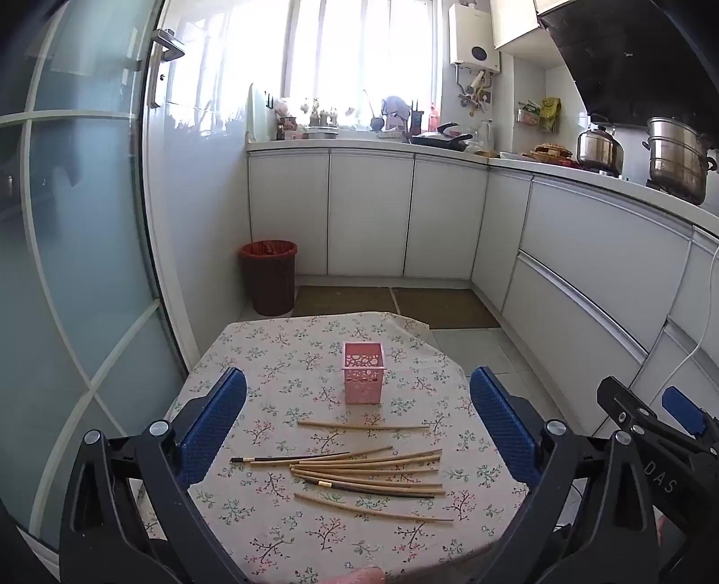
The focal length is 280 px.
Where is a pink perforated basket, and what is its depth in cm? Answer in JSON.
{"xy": [360, 386], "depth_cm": 48.5}
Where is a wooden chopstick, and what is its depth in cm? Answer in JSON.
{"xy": [300, 422], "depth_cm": 45.5}
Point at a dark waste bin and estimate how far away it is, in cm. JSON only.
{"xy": [268, 262], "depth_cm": 110.1}
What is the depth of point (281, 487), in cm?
33.6
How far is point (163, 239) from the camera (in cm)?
44.6
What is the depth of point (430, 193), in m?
1.274
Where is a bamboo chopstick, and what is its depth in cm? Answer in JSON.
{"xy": [298, 495], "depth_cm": 32.5}
